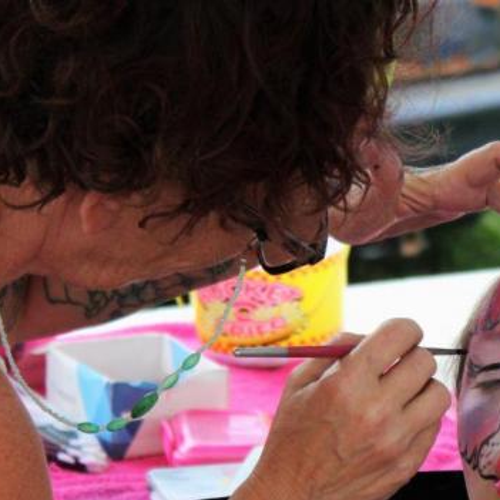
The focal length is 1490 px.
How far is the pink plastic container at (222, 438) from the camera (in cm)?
240.0
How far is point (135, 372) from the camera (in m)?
2.46
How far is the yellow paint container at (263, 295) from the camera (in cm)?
260.7
